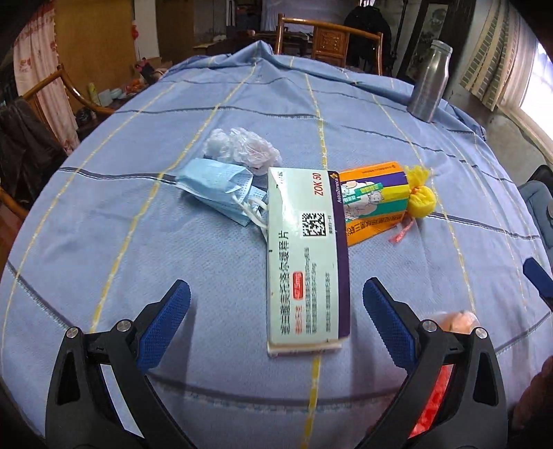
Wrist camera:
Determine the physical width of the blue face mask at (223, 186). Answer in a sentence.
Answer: For the blue face mask at (223, 186), the width is 0.038 m.
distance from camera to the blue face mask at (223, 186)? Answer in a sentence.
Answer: Measured from the camera, the blue face mask at (223, 186) is 0.144 m away.
